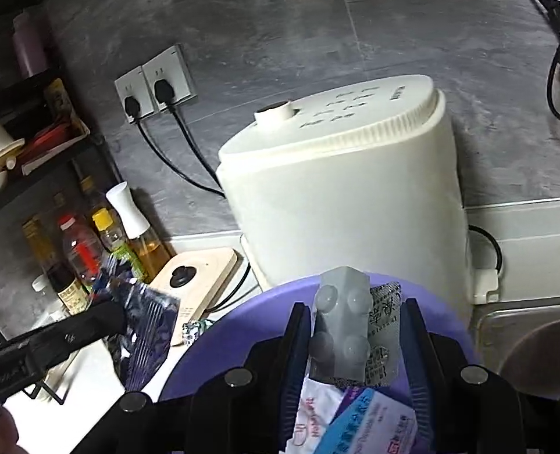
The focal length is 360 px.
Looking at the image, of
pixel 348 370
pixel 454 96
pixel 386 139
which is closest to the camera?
pixel 348 370

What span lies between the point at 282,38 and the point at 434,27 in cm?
19.4

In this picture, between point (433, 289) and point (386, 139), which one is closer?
point (386, 139)

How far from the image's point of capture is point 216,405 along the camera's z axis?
7.0cm

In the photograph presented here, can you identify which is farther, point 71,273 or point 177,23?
point 71,273

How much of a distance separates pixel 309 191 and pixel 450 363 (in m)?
0.187

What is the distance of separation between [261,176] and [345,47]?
9.56 inches

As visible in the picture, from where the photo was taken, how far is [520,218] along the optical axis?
0.408 metres

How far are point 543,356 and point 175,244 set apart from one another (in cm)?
68.4

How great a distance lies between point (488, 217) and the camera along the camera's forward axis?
0.430 m

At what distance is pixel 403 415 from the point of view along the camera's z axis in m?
0.232

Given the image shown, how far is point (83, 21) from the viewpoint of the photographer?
53.4 centimetres

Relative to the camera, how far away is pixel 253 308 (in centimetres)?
26.2

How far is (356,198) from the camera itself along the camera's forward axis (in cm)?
24.4

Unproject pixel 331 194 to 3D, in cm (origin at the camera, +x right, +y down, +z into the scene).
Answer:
(3.6, -2.3, 24.8)

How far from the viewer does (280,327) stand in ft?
0.870

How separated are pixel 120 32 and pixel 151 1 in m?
0.093

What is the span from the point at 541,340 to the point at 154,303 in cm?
37.2

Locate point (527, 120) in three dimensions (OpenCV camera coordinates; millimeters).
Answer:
(294, -132, 345)

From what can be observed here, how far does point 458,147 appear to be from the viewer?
16.09 inches

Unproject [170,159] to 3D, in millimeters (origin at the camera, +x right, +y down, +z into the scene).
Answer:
(-204, -120, 626)

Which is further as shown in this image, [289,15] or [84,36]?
[84,36]

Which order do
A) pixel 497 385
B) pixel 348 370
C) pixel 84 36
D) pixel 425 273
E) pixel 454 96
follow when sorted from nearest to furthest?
1. pixel 497 385
2. pixel 348 370
3. pixel 425 273
4. pixel 454 96
5. pixel 84 36
